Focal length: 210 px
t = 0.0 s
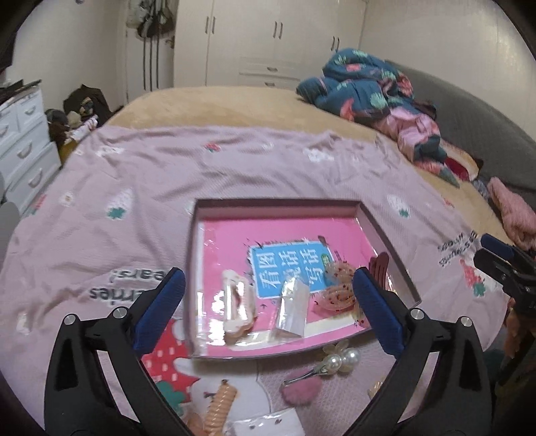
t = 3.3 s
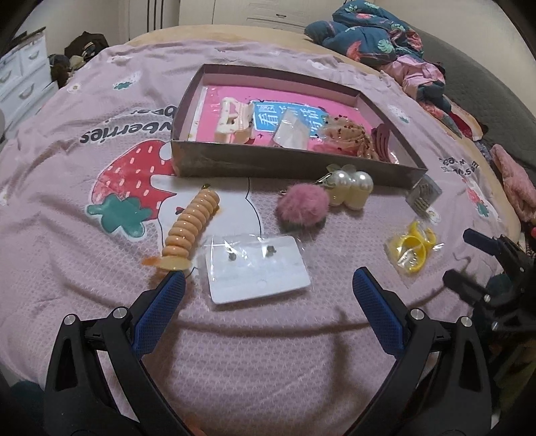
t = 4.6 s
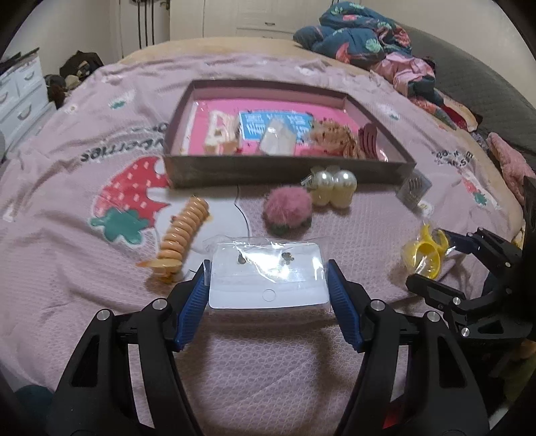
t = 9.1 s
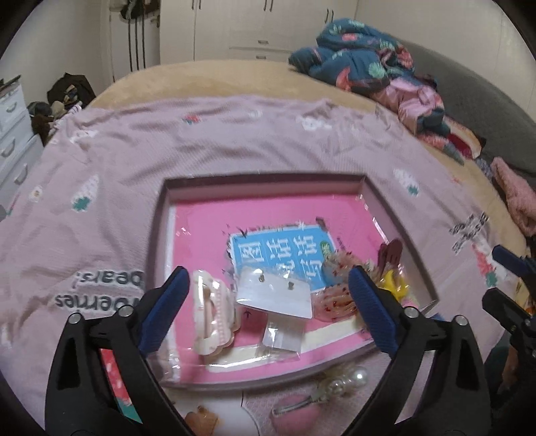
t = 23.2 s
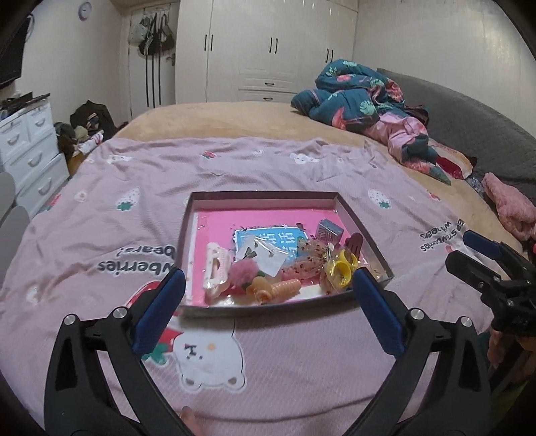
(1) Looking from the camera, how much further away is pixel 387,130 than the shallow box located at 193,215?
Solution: Approx. 0.564 m
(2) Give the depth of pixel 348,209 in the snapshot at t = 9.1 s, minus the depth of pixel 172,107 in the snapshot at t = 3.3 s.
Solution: 0.078 m
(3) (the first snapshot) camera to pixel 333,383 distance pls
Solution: Approx. 0.162 m
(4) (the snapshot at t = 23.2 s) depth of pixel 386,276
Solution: Approx. 0.272 m
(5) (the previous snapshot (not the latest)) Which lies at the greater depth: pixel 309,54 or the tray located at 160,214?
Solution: Pixel 309,54
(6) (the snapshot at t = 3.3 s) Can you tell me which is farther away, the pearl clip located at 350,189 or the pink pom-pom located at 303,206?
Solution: The pearl clip
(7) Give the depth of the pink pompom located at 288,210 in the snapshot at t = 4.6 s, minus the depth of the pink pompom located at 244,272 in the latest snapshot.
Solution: -0.081 m
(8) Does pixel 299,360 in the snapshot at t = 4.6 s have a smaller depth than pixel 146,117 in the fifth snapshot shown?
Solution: Yes
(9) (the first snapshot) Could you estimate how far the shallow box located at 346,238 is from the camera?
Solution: Approx. 0.342 m
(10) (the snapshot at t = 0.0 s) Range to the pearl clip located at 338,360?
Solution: Approx. 0.163 m
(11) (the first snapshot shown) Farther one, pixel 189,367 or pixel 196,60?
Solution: Pixel 196,60
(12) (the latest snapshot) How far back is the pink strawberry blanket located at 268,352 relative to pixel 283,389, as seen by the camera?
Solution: Approx. 0.034 m
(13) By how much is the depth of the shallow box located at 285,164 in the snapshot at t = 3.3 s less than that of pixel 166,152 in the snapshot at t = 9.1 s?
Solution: 0.127 m
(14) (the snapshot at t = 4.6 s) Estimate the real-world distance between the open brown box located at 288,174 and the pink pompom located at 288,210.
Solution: Approx. 0.056 m
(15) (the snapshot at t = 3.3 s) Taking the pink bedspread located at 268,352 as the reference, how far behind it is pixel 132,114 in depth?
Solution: Approx. 0.094 m
